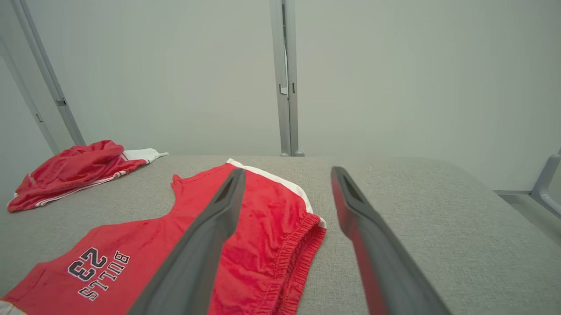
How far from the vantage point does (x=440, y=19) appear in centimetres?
58.8

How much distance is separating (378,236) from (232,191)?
0.056 metres

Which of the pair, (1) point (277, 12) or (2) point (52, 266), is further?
(1) point (277, 12)

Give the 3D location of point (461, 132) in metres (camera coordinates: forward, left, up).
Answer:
(0.706, -0.601, 0.080)

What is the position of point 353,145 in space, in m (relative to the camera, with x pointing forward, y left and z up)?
(0.783, -0.265, 0.041)

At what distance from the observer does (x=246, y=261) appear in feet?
0.787

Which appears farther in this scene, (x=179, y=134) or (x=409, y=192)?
(x=179, y=134)

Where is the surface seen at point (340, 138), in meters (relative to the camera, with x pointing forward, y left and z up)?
(0.781, -0.215, 0.065)

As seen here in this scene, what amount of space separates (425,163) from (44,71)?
134.7 centimetres

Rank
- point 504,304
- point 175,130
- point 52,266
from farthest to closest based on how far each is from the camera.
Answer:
point 175,130
point 52,266
point 504,304

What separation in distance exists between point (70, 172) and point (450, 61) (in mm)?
995

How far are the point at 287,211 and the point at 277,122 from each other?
52.6 centimetres

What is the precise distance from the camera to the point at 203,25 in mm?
682

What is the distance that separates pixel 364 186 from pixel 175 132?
2.481 ft

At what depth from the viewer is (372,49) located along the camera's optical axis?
647 millimetres

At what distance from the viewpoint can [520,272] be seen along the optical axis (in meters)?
0.222

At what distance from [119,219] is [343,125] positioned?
2.192ft

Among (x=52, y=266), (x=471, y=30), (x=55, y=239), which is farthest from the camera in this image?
(x=471, y=30)

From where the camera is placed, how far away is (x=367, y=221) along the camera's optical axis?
74mm

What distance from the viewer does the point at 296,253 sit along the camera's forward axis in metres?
0.241

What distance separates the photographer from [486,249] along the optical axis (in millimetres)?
253

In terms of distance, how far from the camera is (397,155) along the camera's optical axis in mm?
772

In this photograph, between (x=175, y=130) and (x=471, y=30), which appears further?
(x=175, y=130)
